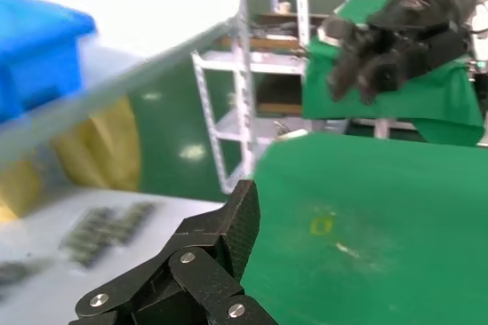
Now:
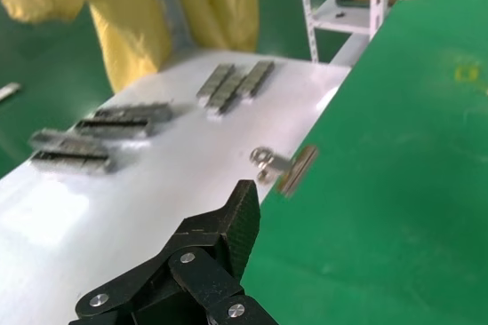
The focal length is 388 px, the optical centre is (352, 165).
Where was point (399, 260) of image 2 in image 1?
out of view
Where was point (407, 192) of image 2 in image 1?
out of view
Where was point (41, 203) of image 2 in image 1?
out of view
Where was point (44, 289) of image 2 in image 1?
out of view
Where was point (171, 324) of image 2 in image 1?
on the gripper
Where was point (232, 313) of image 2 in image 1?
on the gripper
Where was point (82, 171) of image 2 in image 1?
out of view
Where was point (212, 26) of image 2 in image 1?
[88, 166]
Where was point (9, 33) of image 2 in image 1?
out of view
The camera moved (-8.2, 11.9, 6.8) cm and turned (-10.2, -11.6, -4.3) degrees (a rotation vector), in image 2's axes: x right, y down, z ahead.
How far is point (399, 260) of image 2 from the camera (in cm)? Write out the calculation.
Match in image 1: out of view, so can't triangulate
Depth by eye ≈ 34.8 cm
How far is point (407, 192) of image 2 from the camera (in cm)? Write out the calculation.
Match in image 1: out of view, so can't triangulate
Depth by eye ≈ 40.4 cm
